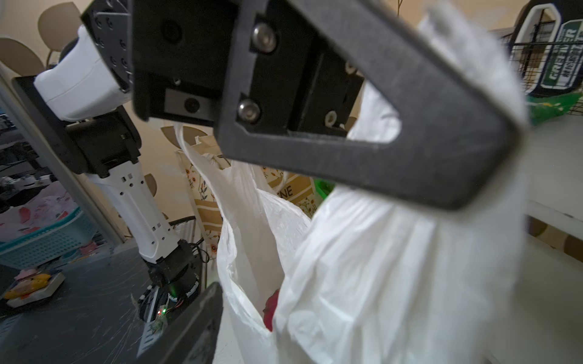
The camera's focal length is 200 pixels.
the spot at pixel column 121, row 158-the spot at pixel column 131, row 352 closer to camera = The spot at pixel column 121, row 158
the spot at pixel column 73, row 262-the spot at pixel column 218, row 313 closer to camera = The spot at pixel column 218, row 313
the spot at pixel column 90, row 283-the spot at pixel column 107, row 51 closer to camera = The spot at pixel column 107, row 51
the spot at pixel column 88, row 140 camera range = 295 millimetres
